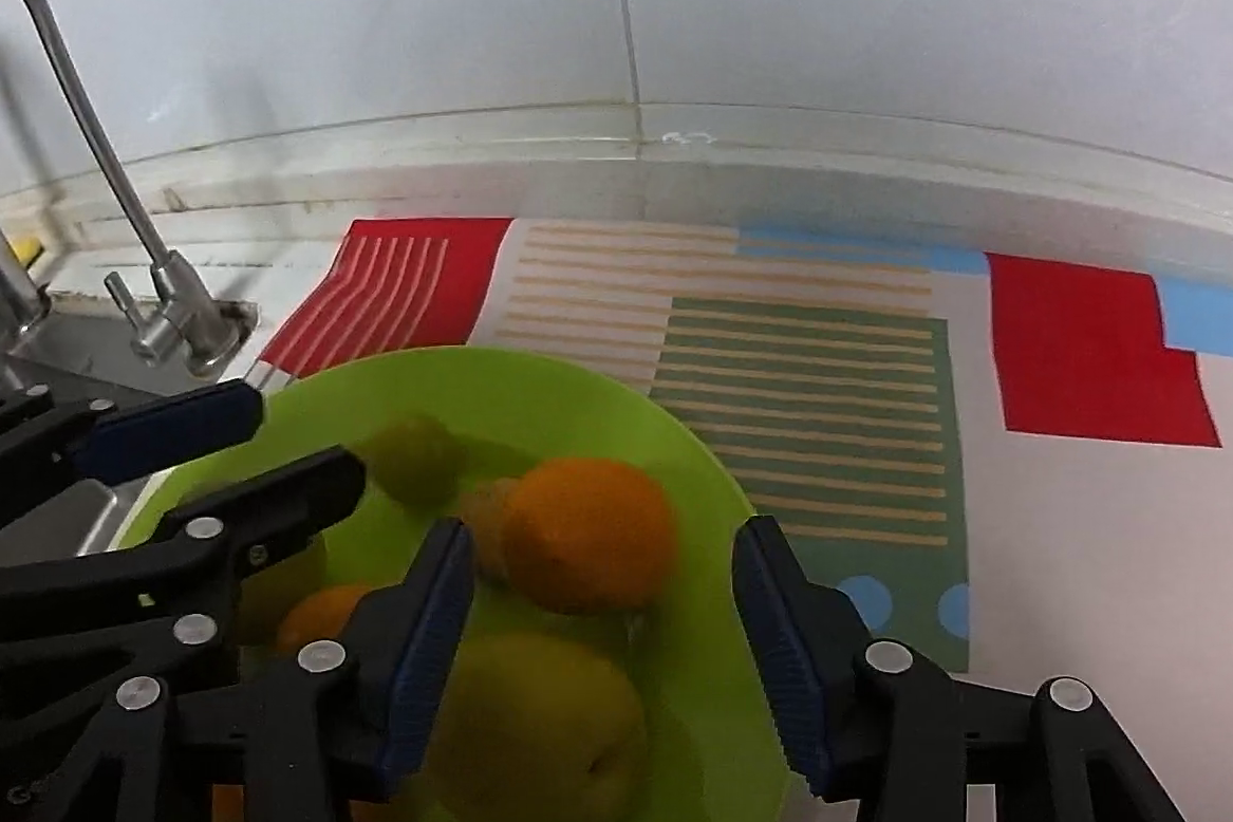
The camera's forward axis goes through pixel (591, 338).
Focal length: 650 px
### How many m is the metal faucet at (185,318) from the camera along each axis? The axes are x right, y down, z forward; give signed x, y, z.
(-0.210, -0.019, 0.279)

